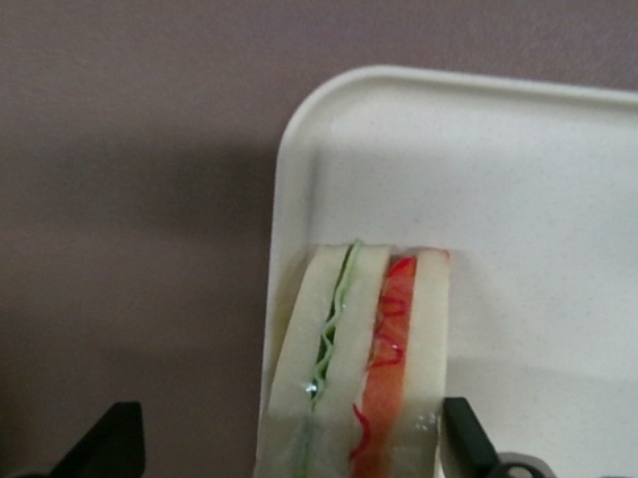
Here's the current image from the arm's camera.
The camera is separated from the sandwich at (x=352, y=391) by 0.15 m.
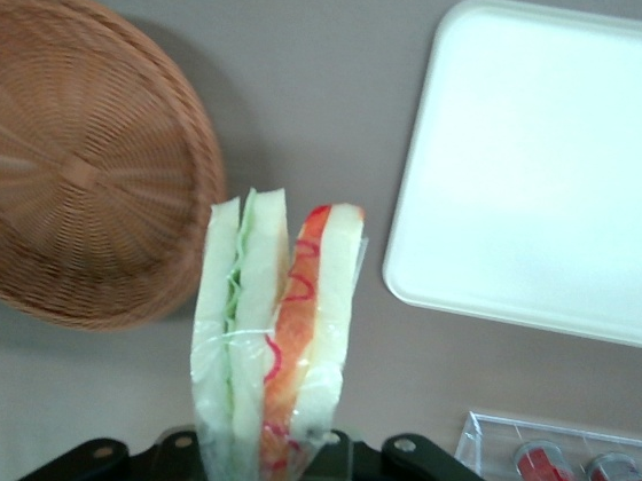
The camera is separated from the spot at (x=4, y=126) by 0.41 m.
